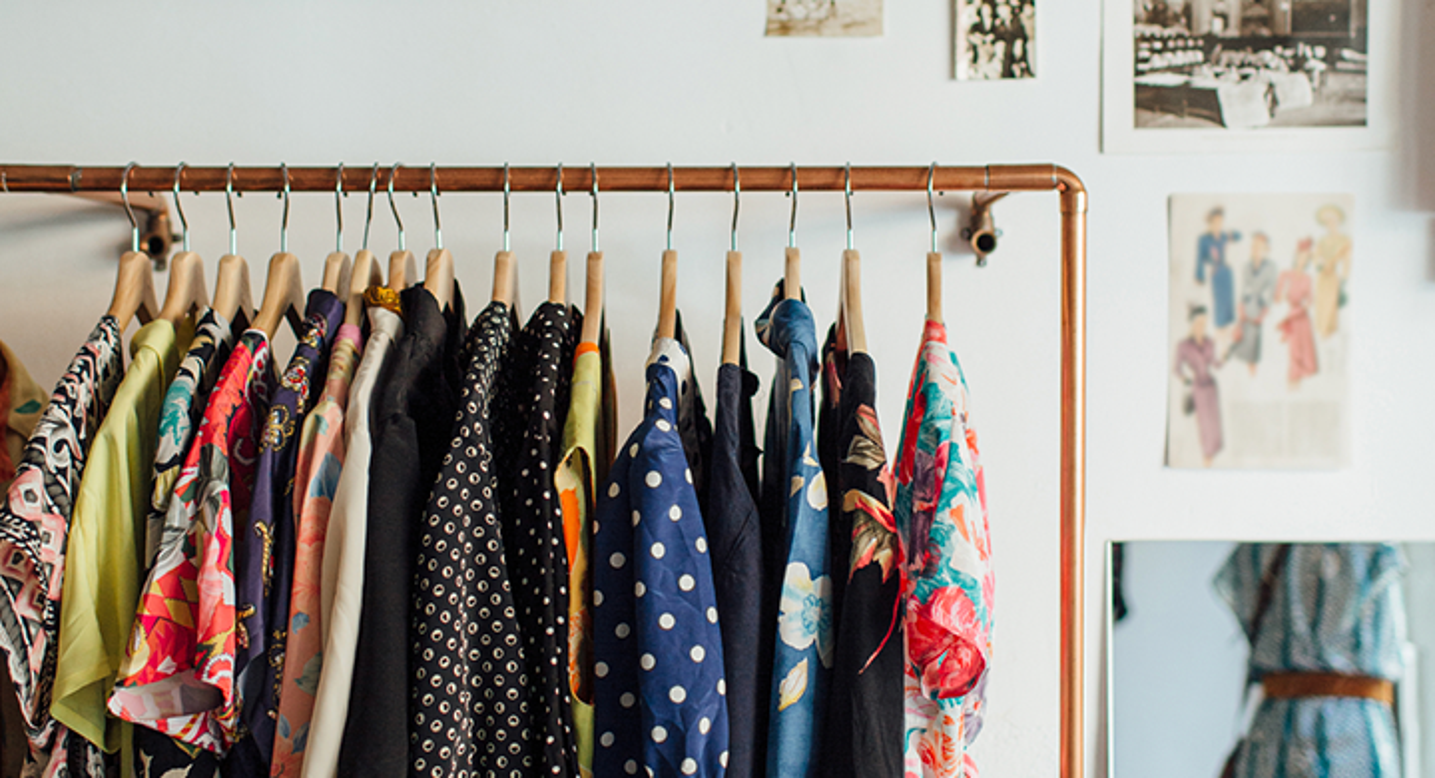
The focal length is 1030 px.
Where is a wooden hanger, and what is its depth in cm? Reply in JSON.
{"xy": [732, 312], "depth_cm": 97.0}
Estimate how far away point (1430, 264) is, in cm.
124.6
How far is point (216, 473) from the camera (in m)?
0.88
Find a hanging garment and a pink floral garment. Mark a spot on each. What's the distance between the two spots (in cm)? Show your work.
Hanging garment: pixel (110, 539), depth ≈ 89.0 cm
Pink floral garment: pixel (309, 553), depth ≈ 86.6 cm
Difference in the image plane ≈ 18.2 cm
Depth difference = 89.0 − 86.6 = 2.4 cm
Total distance = √(difference in the image plane² + depth difference²) = √(18.2² + 2.4²) = 18.4 cm
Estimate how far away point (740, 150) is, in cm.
123.0
